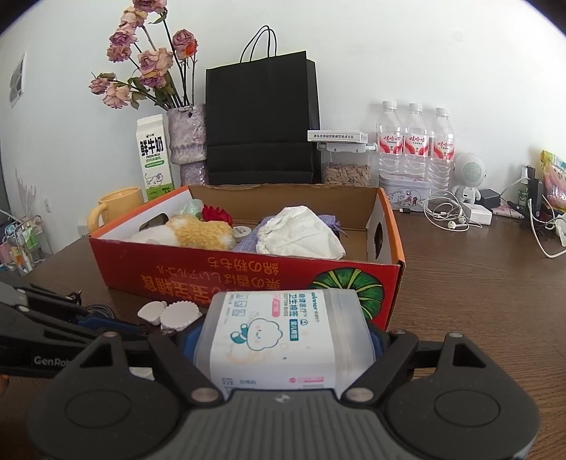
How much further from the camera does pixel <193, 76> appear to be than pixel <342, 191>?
Pixel <193, 76> is farther by 185 mm.
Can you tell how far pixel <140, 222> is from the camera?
327 mm or so.
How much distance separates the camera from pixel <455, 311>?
Looks like 215 mm.
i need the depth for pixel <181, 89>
563 mm from the camera.
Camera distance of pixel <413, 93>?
469 mm.
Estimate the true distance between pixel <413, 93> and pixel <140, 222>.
I'd say 613 mm.
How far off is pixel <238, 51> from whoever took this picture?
Close to 525 mm.
